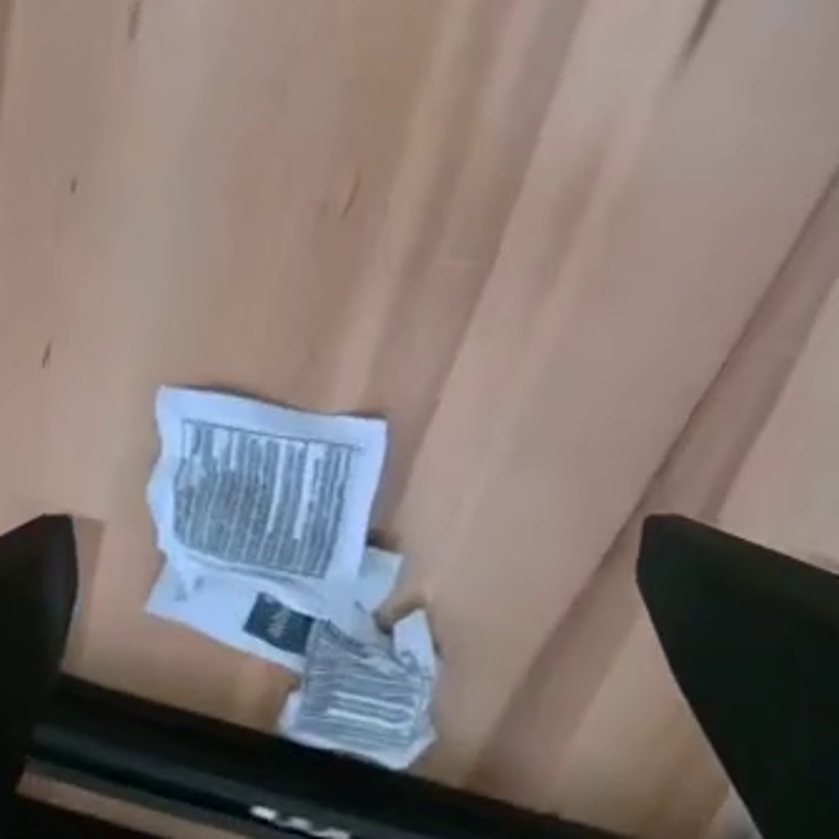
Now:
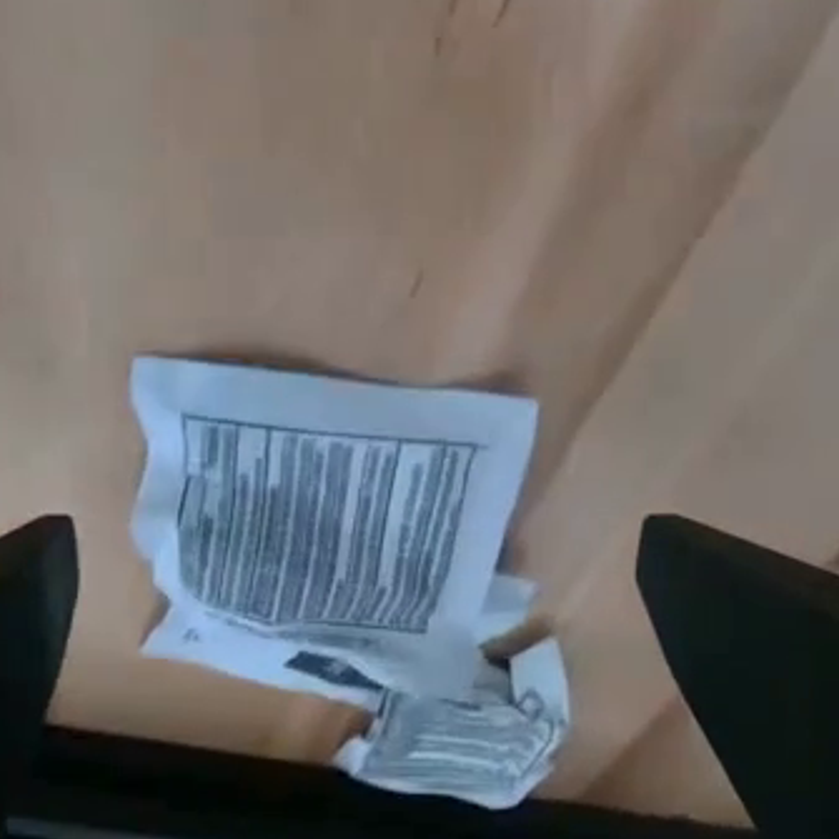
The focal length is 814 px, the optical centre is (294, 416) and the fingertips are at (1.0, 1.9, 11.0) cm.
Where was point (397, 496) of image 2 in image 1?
[306, 478]
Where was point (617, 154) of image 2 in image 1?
[414, 283]
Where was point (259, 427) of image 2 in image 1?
[225, 428]
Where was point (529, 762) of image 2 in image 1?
[414, 721]
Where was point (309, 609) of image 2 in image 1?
[249, 552]
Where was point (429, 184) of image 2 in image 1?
[318, 295]
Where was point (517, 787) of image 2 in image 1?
[408, 749]
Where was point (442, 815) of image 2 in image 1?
[353, 774]
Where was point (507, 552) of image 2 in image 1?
[379, 528]
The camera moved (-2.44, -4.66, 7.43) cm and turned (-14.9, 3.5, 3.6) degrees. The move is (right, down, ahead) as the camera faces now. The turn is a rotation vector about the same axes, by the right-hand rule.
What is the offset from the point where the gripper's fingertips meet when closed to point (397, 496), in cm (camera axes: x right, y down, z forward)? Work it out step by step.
Match in image 1: (306, 478)
Lens distortion: small
Without the rotation = (306, 478) rotated by (14.9, -3.5, -3.6) degrees = (253, 265)
Shift in y = 265 − 496 = -231 px
Pixels from centre = 265 − 416 = -151 px
Depth = (focal length × move down − pixels from centre × move ahead) ÷ shift = (814 × (-4.66) − (-151) × 7.43) ÷ (-231) = (-3793.24 − (-1121.93)) ÷ (-231) = -2671.31 ÷ (-231) = 11.6 cm
Right of the camera = (x − centre x) × depth ÷ focal length = (397 − 294) × 11.6 ÷ 814 = 1.5 cm
Down from the camera = (y − centre y) × depth ÷ focal length = (496 − 416) × 11.6 ÷ 814 = 1.1 cm
From the fingertips = (right, down, depth) − fingertips = (1.5, 1.1, 11.6) − (1.0, 1.9, 11.0) = (0.5, -0.8, 0.6) cm
Between the fingers? maybe
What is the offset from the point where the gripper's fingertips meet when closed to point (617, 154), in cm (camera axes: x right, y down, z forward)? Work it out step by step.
Match in image 1: (414, 283)
Lens distortion: small
Without the rotation = (414, 283) rotated by (14.9, -3.5, -3.6) degrees = (355, 46)
Shift in x = 355 − 617 = -262 px
Pixels from centre = 355 − 294 = 61 px
Depth = (focal length × move right − pixels from centre × move ahead) ÷ shift = (814 × (-2.44) − 61 × 7.43) ÷ (-262) = (-1986.16 − 453.23) ÷ (-262) = -2439.39 ÷ (-262) = 9.3 cm
Right of the camera = (x − centre x) × depth ÷ focal length = (617 − 294) × 9.3 ÷ 814 = 3.7 cm
Down from the camera = (y − centre y) × depth ÷ focal length = (154 − 416) × 9.3 ÷ 814 = -3.0 cm
From the fingertips = (right, down, depth) − fingertips = (3.7, -3.0, 9.3) − (1.0, 1.9, 11.0) = (2.7, -4.9, -1.7) cm
Between the fingers? no
